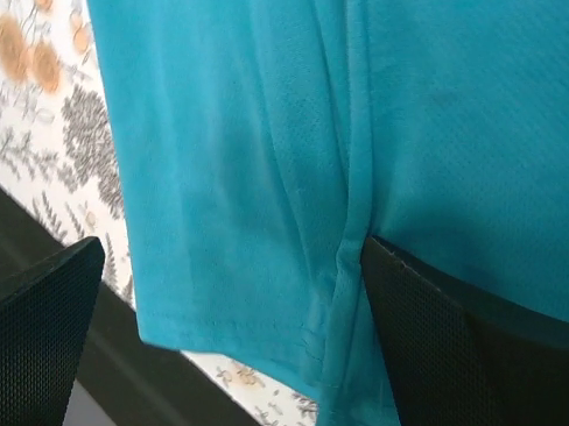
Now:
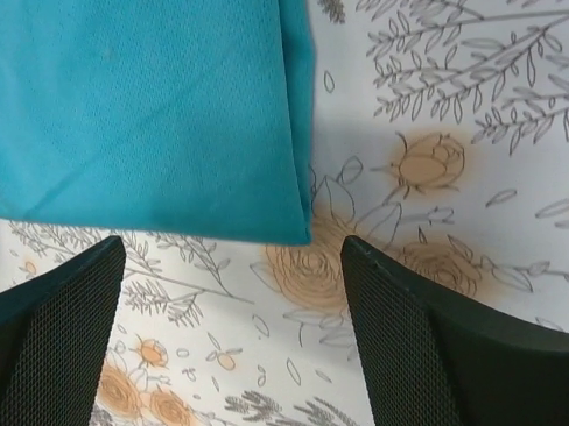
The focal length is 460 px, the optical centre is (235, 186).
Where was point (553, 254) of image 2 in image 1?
out of view
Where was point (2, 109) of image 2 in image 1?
out of view
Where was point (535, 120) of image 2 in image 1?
out of view
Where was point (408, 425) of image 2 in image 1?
on the gripper
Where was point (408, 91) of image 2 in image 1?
out of view
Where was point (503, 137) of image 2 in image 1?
out of view
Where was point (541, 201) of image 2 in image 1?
out of view
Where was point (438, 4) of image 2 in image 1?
out of view
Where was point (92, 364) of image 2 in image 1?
on the gripper
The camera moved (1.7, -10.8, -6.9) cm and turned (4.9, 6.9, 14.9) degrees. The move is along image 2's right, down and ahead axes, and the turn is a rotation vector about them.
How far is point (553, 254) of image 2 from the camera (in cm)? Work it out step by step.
Same point in image 1: out of view, so can't triangulate
Estimated depth ≈ 13.0 cm
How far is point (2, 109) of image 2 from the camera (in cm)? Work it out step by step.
Same point in image 1: out of view, so can't triangulate
Estimated depth ≈ 20.0 cm
